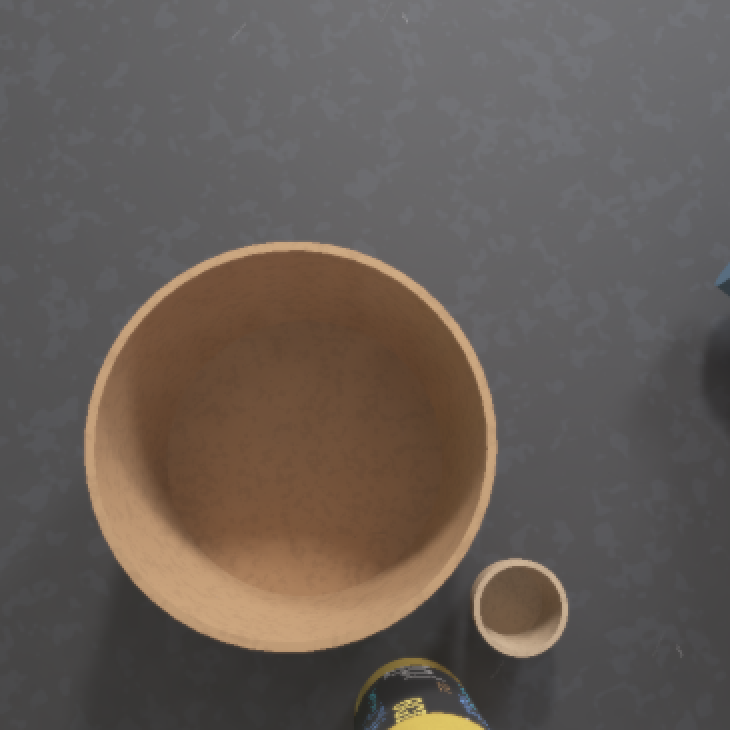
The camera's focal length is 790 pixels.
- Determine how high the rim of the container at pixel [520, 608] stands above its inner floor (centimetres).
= 2.2
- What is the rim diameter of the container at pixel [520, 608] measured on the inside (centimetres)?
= 3.0
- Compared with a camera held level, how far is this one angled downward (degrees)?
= 80
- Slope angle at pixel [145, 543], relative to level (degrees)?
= 88
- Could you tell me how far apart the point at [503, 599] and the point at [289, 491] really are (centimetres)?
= 9.4
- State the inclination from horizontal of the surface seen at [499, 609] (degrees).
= 0
